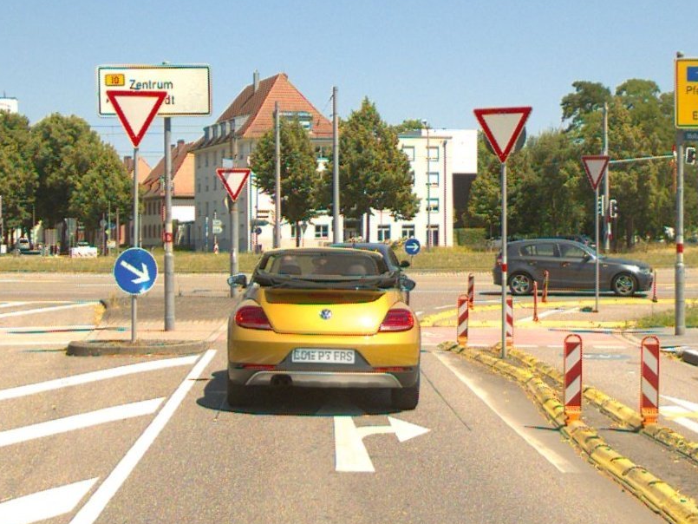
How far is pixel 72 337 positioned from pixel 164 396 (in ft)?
28.8

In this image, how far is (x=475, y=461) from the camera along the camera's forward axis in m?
9.95

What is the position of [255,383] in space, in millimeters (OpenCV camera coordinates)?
(-825, 1016, 12323)

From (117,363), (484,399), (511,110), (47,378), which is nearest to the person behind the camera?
(484,399)

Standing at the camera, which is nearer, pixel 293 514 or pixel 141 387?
pixel 293 514

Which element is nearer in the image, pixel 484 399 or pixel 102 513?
pixel 102 513

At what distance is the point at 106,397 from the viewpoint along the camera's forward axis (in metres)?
13.5

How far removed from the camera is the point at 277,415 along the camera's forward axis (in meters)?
12.5

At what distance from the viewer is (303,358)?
12188 mm

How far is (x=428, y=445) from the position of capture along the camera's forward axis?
1064 cm

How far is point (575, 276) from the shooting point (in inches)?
1422

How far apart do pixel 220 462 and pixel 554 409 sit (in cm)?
400

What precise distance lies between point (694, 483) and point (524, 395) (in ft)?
16.9

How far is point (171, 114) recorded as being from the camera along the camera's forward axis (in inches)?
736

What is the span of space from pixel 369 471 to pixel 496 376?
6.81m

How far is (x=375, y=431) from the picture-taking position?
11.4 metres

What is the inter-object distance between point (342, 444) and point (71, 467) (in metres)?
2.18

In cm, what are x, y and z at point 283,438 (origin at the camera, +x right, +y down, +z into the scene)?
(-50, 129, 1081)

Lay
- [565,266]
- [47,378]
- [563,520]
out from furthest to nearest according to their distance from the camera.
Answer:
[565,266] → [47,378] → [563,520]

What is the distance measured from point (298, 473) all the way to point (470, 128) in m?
10.4

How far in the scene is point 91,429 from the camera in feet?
37.3

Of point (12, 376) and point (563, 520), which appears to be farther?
point (12, 376)

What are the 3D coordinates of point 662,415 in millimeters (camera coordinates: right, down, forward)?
(2805, 1313, 12581)
